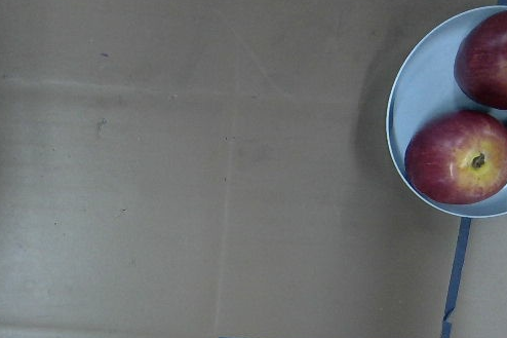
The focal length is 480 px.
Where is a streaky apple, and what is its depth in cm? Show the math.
Location: (460, 155)
Opposite edges: (459, 111), (459, 203)
Span in the image = 203 - 111 = 92 px
Actual span ~ 7.6 cm
Distance = focal length * actual span / span in the image = 480 * 7.6 / 92 = 39.7 cm
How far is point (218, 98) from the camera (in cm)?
43.4
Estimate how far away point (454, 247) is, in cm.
46.3
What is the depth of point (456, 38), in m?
0.414
